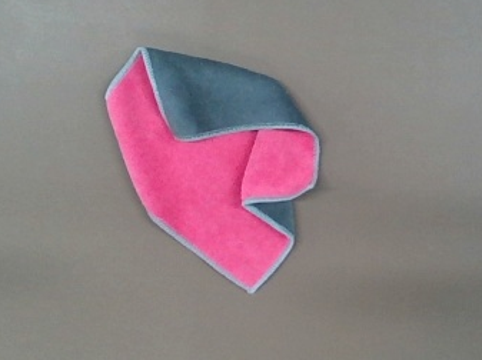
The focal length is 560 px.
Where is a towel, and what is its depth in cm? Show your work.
Pixel: (220, 149)
Edges: (116, 77), (293, 210)
Size in pixels = √((293 − 116)² + (210 − 77)²) = 221 px
Real size ≈ 21.9 cm
Distance from the camera = focal length × real size ÷ size in pixels = 560 × 21.9 ÷ 221 = 55.5 cm
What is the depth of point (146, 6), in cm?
53.0
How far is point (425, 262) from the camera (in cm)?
57.6
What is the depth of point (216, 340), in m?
0.598
